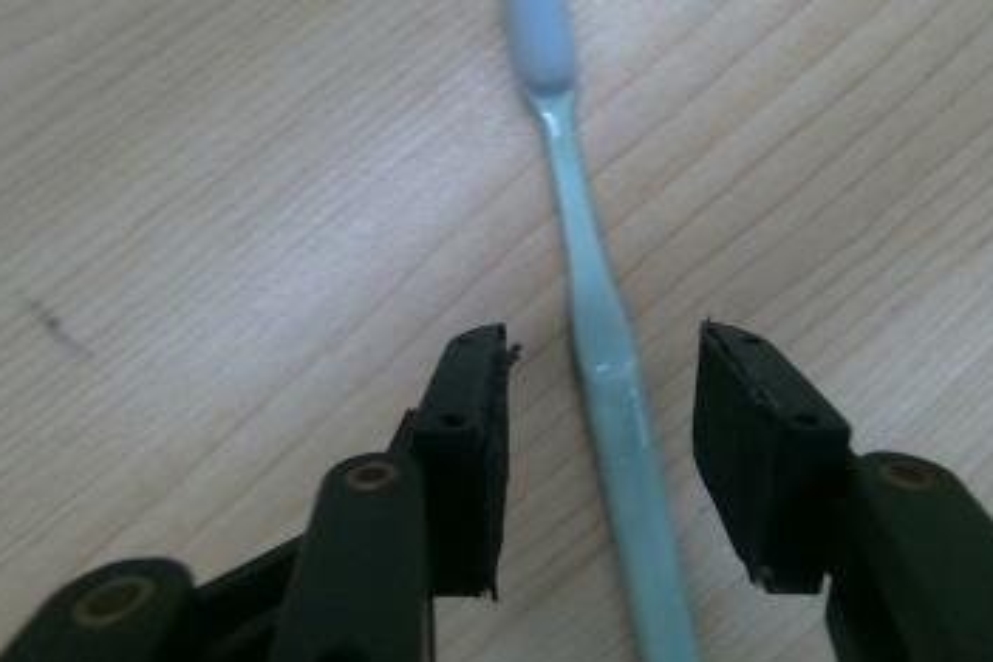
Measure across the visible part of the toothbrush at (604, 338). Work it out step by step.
Physical span ≈ 1.2 cm
Edges: (572, 345), (630, 334)
Span in pixels = √((630 − 572)² + (345 − 334)²) = 59 px
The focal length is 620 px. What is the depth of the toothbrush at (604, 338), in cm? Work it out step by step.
Distance = focal length × physical span ÷ span in pixels = 620 × 1.2 ÷ 59 = 12.6 cm
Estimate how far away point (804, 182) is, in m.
0.130
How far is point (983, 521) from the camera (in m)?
0.062
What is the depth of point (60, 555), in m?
0.135
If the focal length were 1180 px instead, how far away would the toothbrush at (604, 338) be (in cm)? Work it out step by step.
Distance = focal length × physical span ÷ span in pixels = 1180 × 1.2 ÷ 59 = 24.0 cm
